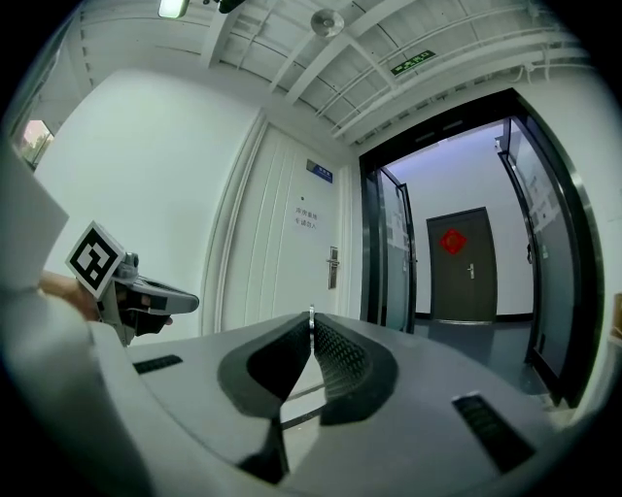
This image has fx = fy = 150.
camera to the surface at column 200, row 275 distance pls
approx. 57.9cm
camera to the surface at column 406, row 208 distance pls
approx. 183.1cm
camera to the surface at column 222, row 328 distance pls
approx. 61.2cm
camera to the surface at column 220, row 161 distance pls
approx. 68.9cm
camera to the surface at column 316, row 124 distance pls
approx. 129.3cm
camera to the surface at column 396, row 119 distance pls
approx. 125.9cm
